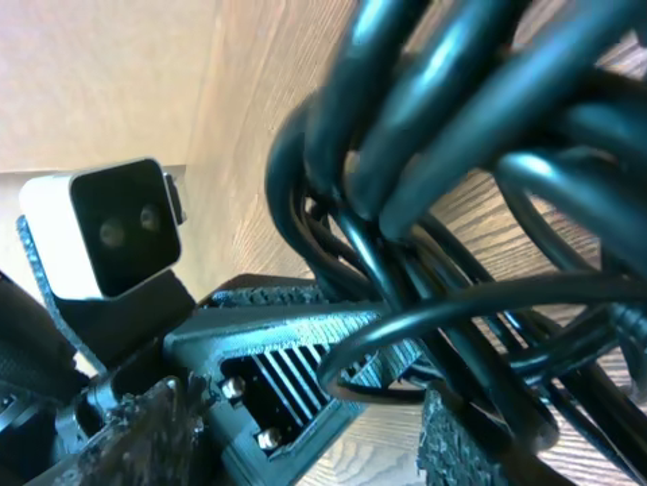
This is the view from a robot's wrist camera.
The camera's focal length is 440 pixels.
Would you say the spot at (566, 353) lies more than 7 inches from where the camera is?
No.

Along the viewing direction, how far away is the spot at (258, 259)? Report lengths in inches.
~22.4 inches.

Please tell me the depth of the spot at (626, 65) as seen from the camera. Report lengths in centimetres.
~15.1 centimetres.

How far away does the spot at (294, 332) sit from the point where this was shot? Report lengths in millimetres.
~133 millimetres.

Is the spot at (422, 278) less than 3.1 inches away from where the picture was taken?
No.

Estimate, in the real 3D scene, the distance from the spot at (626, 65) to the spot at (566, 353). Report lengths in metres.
~0.110 metres.

